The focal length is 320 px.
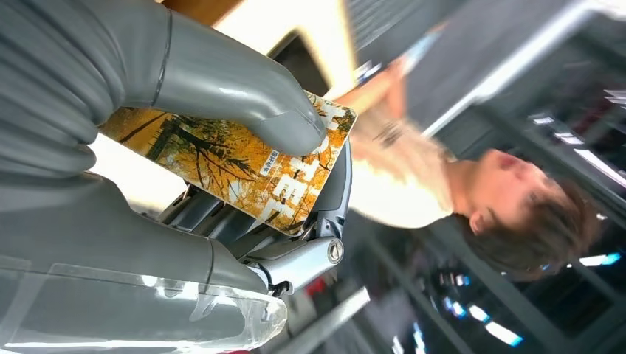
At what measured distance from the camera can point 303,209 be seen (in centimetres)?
12.9

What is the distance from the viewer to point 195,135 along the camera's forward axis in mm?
131

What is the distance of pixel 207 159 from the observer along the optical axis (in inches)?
5.13

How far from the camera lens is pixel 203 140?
0.13m

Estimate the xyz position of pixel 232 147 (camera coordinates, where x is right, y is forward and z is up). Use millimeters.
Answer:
(-32, 131, 14)

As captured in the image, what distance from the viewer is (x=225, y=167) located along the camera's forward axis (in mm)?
130

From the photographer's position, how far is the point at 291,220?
128 millimetres

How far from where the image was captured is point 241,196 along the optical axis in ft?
0.42

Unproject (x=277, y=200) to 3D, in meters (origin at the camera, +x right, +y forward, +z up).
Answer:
(-0.014, 0.129, -0.008)

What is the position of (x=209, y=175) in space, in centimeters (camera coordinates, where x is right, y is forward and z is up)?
(-4.2, 13.0, 0.2)

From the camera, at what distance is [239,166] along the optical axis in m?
0.13

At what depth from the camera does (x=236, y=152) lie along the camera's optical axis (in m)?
0.13
